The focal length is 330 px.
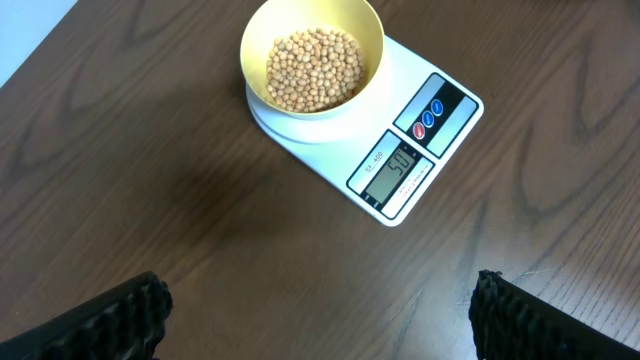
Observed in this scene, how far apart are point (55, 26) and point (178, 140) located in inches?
9.48

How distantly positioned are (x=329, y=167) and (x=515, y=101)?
197 millimetres

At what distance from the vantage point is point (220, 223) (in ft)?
1.070

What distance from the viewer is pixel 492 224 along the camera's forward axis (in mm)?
297

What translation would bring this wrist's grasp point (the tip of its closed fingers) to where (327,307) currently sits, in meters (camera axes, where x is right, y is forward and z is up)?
(0.006, 0.203, -0.083)

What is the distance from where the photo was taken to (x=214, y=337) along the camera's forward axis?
303mm

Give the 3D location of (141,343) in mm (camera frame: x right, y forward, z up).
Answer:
(-47, 83, -42)

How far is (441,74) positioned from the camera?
31.2 centimetres

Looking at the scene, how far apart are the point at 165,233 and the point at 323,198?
6.53 inches

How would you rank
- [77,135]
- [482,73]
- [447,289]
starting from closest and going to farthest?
[447,289], [482,73], [77,135]

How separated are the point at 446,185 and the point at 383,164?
6.5 centimetres

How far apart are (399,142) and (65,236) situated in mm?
361

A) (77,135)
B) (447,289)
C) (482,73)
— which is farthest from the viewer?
(77,135)

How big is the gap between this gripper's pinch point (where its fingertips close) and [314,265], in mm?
217

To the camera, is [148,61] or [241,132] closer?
[241,132]

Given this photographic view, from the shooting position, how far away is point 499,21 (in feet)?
1.113

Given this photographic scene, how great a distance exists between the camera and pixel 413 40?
0.345 m

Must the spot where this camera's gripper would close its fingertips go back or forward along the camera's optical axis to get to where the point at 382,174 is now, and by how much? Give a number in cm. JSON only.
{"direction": "forward", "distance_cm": 20.4}

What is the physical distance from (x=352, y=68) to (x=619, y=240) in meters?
0.281

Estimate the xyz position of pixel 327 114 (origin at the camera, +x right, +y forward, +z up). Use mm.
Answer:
(4, 262, 53)

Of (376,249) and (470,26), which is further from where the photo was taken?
(470,26)

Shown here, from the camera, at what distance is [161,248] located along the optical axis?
328mm

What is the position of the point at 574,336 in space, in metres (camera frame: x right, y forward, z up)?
(0.047, 0.060, -0.029)

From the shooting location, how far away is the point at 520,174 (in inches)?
11.96

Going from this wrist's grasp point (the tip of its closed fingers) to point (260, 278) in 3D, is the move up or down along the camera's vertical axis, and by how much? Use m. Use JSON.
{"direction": "down", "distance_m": 0.060}

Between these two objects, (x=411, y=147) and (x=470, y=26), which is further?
(x=470, y=26)

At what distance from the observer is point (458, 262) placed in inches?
11.55
